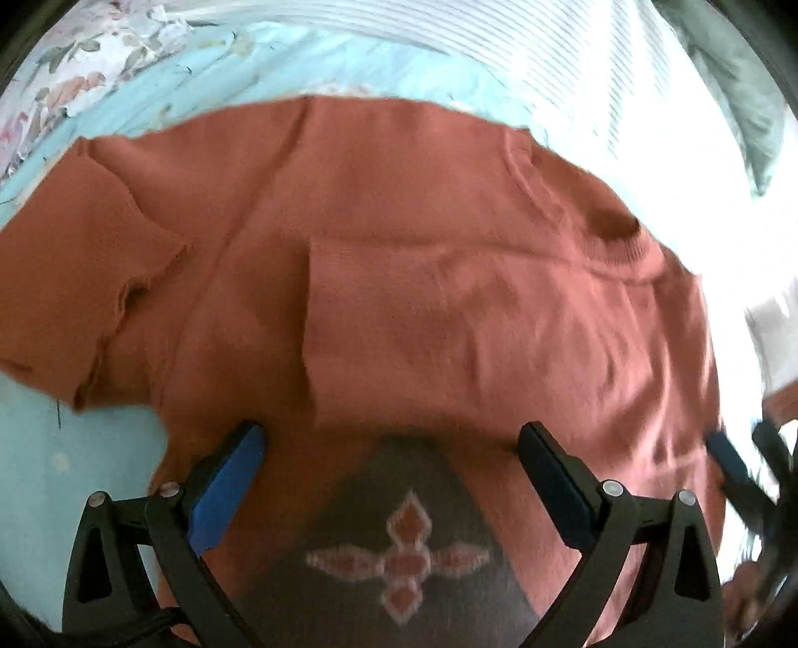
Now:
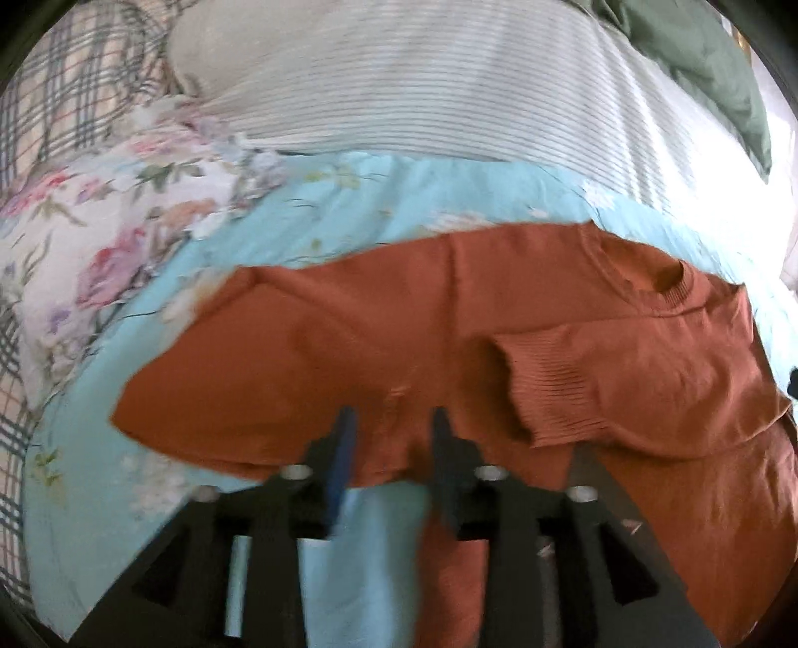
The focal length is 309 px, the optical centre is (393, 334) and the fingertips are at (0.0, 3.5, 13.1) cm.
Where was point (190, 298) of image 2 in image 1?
[39, 179]
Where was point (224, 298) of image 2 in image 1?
[52, 174]
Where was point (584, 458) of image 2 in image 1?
[410, 439]
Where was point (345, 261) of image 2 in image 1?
[182, 126]
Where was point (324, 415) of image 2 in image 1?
[73, 308]
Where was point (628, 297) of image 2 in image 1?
[555, 225]
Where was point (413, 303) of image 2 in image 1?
[228, 173]
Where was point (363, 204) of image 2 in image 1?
[242, 68]
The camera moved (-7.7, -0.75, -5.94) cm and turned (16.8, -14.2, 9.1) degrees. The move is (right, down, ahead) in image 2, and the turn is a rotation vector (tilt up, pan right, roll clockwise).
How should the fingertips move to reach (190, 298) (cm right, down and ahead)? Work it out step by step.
Match in image 1: (39, 179)
Lens distortion: too large to triangulate
Depth ≈ 24.5 cm
Right of the camera ≈ -19.1 cm
Down from the camera ≈ -3.4 cm
From the fingertips = (right, down, depth) − fingertips = (-19.1, -3.4, 24.5) − (0.0, 3.5, 13.1) = (-19.1, -6.9, 11.4) cm
Between the fingers? no
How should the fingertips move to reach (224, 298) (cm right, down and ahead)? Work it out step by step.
Match in image 1: (52, 174)
Lens distortion: too large to triangulate
Depth ≈ 21.5 cm
Right of the camera ≈ -13.2 cm
Down from the camera ≈ -2.8 cm
From the fingertips = (right, down, depth) − fingertips = (-13.2, -2.8, 21.5) − (0.0, 3.5, 13.1) = (-13.2, -6.3, 8.4) cm
Between the fingers? no
